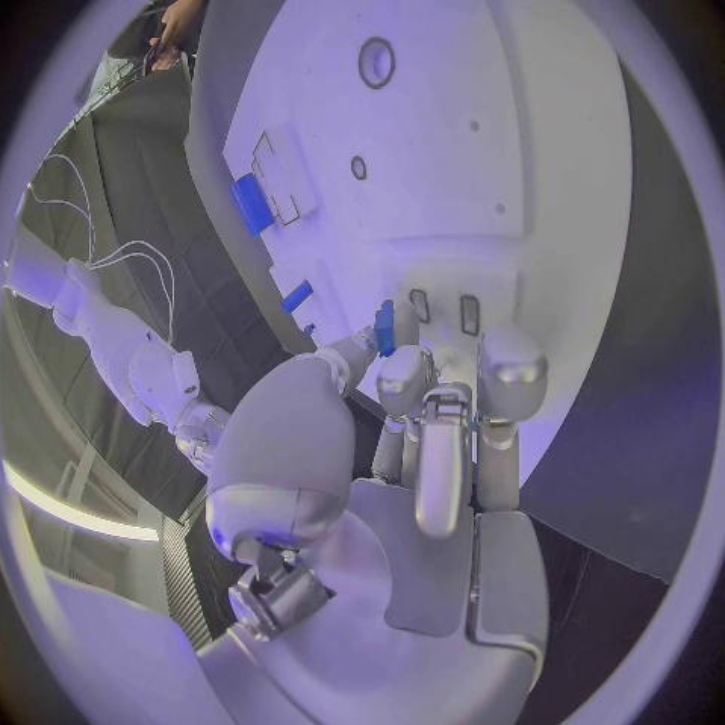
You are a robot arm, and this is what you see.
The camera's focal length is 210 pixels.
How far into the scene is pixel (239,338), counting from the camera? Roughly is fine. About 1.01 meters.
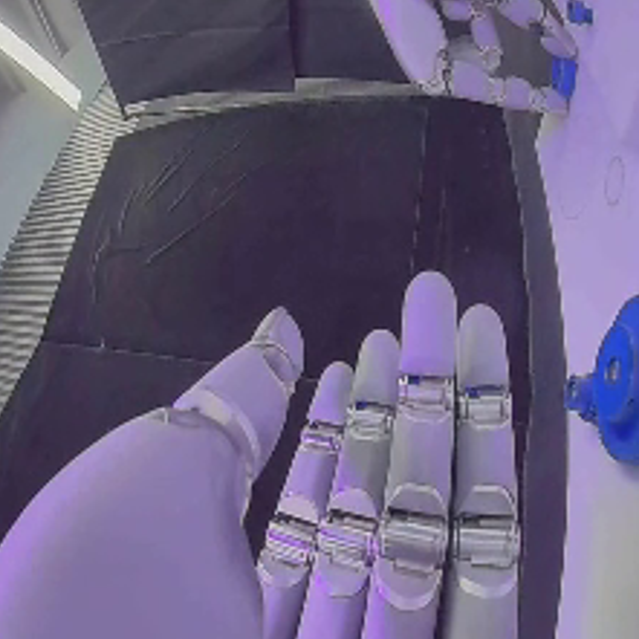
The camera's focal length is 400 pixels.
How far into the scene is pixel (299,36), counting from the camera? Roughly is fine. About 1.14 meters.
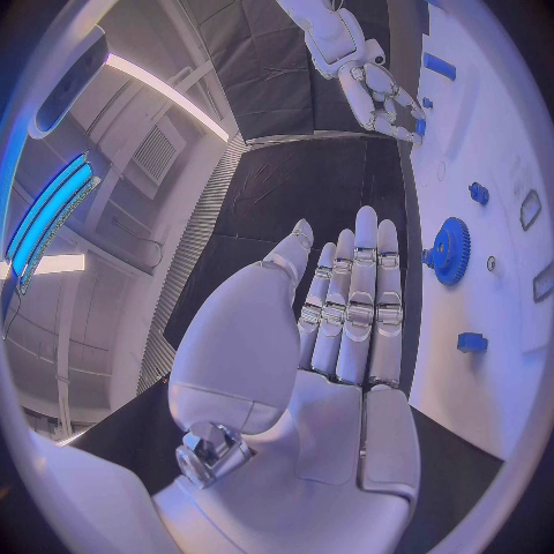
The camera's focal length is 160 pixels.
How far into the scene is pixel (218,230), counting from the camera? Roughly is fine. About 1.09 meters.
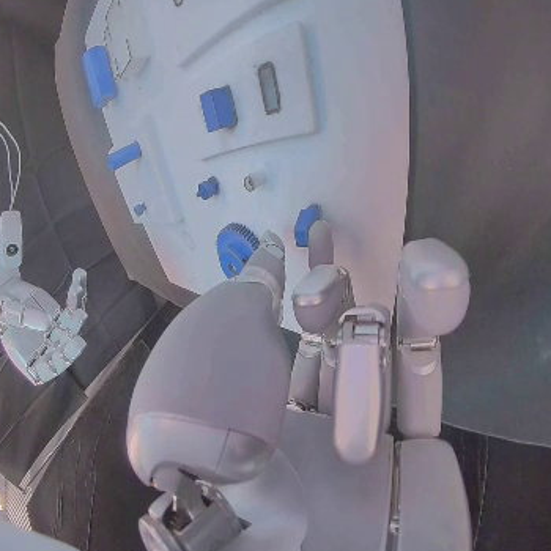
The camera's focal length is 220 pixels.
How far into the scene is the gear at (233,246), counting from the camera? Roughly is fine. About 0.20 meters.
